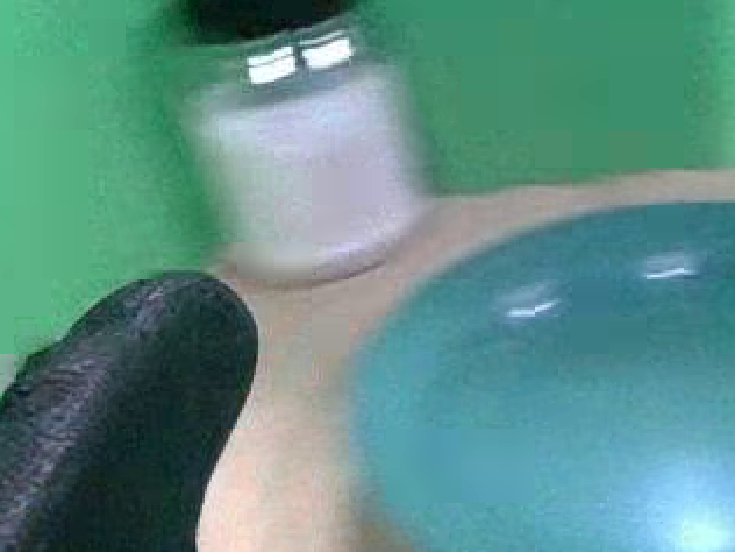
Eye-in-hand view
Prompt: The spot at 496,487 or the spot at 403,64: which one is farther away from the camera?
Response: Probably the spot at 403,64.

Prompt: The spot at 408,427 or the spot at 198,313: which one is farther away from the camera?
Response: Probably the spot at 408,427.

Prompt: The spot at 80,446 or the spot at 552,196: which one is farther away from the camera?
Response: Probably the spot at 552,196.

Prompt: Can you tell how far the spot at 175,436 is from the camera?
Response: The spot at 175,436 sits about 8.5 cm away.

Prompt: How far apart are the spot at 198,313 and the spot at 496,487 in real space, point to point?
Response: About 24.0 cm apart.

